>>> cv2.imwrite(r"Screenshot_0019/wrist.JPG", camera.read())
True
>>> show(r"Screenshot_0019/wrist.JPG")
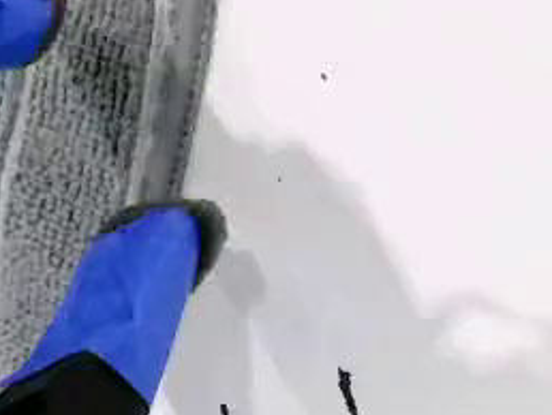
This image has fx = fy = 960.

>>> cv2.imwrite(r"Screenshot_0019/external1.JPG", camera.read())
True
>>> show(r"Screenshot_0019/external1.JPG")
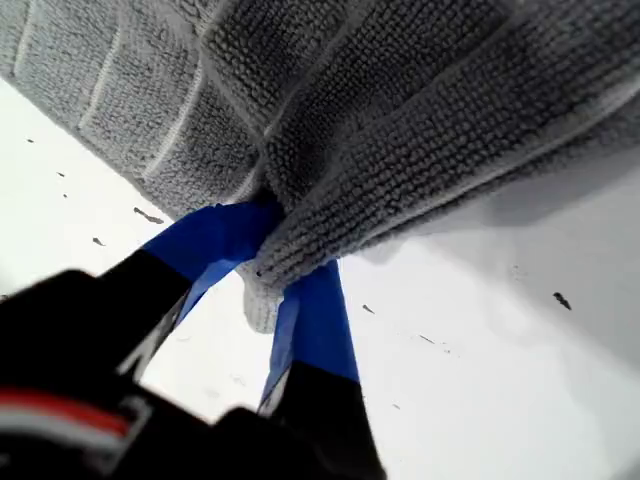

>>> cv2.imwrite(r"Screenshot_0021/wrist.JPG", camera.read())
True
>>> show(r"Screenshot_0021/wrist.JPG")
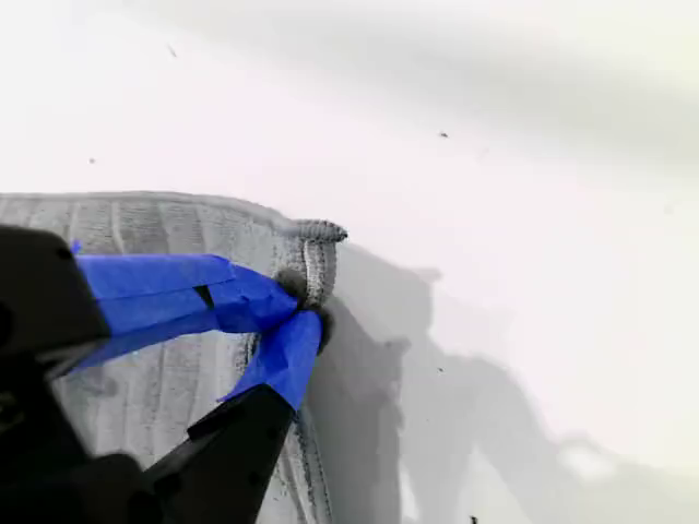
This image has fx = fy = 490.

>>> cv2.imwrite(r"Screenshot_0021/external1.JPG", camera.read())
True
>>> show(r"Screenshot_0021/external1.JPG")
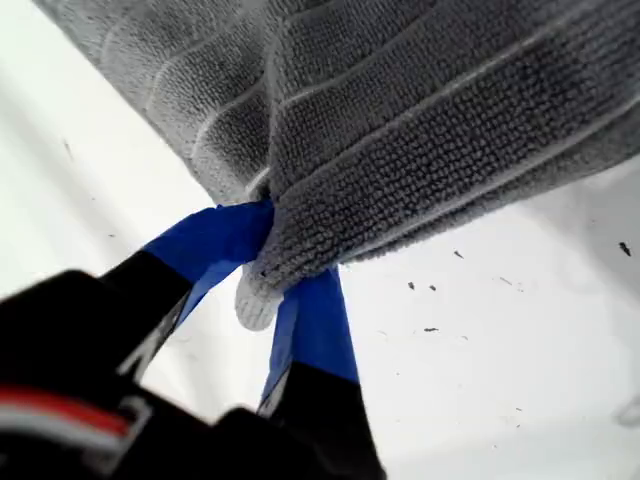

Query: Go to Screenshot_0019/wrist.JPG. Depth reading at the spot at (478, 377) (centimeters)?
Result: Approx. 14.8 centimetres
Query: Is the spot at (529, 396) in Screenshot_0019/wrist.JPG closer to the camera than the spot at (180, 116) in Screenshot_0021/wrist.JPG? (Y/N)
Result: Y
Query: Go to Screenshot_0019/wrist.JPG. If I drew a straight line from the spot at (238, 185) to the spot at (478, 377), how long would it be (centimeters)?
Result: Approx. 4.7 centimetres
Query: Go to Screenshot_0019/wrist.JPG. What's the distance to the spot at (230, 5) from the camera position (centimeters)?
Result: Approx. 15.3 centimetres
